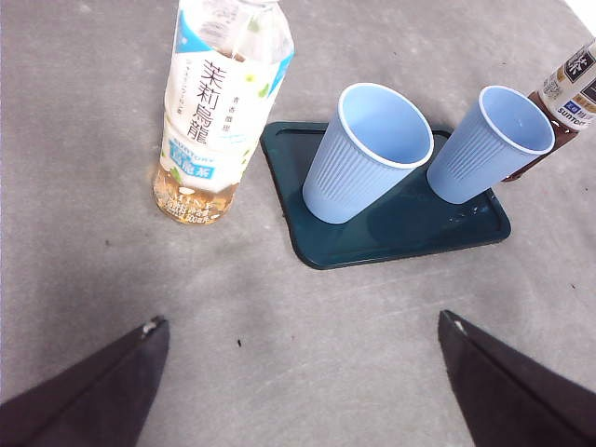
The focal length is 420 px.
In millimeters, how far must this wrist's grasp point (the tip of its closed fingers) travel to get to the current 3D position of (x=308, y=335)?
222

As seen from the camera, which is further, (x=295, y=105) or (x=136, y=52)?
(x=295, y=105)

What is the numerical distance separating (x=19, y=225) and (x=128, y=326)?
0.105 metres

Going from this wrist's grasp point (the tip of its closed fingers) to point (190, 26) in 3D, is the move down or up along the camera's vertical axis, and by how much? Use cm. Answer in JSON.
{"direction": "up", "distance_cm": 12.7}

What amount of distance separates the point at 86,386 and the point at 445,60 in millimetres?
658

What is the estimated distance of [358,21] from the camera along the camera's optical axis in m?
0.594

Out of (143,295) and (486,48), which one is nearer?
(143,295)

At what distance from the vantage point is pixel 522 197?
0.531m

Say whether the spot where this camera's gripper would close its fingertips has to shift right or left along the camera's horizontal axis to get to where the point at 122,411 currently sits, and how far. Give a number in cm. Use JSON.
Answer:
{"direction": "left", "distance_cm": 4.3}

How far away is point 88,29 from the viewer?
408 millimetres

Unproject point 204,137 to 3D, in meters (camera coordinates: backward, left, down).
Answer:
(-0.254, 0.060, -0.052)

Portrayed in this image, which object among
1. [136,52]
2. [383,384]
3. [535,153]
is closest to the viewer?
[383,384]

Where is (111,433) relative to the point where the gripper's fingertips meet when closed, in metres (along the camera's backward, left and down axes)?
(0.030, 0.043, 0.016)

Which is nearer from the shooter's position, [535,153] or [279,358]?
[279,358]

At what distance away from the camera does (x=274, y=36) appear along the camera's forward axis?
0.736ft

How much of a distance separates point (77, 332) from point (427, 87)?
0.504 metres

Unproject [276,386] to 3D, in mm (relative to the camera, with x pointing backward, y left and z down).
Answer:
(-309, 21, 119)

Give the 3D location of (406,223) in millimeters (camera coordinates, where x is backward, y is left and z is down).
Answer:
(-432, -104, -1)

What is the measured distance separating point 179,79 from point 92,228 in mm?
145

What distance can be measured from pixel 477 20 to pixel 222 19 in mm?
666

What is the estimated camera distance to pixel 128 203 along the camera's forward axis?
0.336 m

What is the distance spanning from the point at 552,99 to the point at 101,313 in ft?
1.498

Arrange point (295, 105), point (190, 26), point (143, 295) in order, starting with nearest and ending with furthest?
point (190, 26)
point (143, 295)
point (295, 105)

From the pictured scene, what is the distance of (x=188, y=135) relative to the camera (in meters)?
0.258

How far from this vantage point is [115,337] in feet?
0.937

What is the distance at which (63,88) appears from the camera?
36.5 centimetres

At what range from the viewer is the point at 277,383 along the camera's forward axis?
0.310 meters
